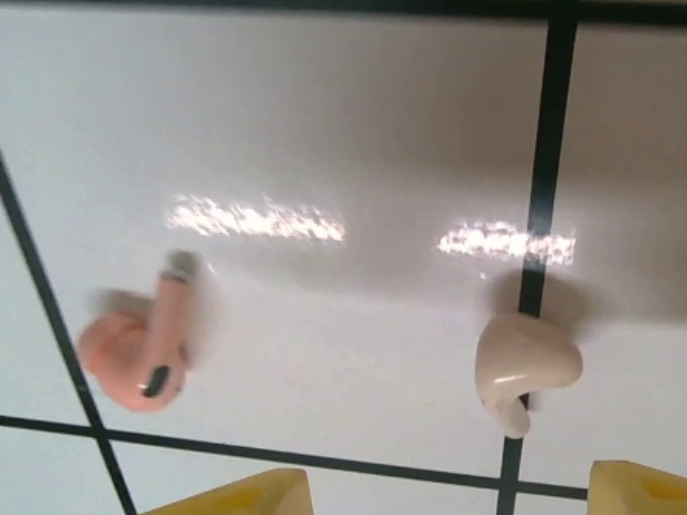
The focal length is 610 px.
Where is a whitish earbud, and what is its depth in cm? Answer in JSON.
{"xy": [524, 360], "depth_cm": 10.9}
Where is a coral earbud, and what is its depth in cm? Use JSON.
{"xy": [141, 352], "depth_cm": 11.7}
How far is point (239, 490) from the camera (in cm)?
8.2
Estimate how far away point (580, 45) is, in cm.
8.7
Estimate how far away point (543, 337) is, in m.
0.11
